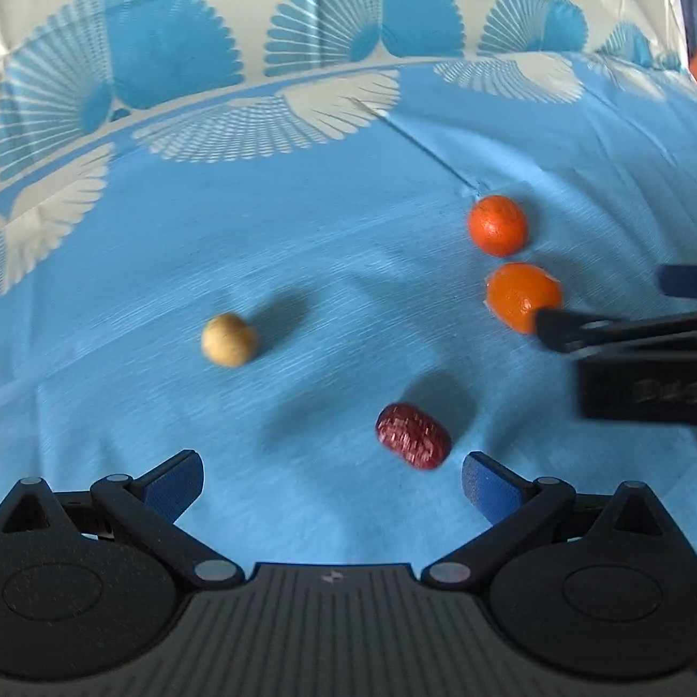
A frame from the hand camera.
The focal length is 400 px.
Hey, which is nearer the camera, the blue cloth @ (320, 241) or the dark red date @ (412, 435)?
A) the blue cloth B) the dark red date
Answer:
B
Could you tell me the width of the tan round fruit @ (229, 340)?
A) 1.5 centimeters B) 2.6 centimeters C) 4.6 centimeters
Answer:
B
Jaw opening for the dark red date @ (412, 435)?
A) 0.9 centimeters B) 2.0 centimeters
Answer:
B
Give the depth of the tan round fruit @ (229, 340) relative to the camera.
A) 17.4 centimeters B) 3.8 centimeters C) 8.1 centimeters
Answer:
A
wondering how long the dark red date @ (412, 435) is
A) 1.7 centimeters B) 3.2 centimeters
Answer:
B
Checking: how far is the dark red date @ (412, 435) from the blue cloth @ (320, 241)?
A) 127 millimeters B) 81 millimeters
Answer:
A
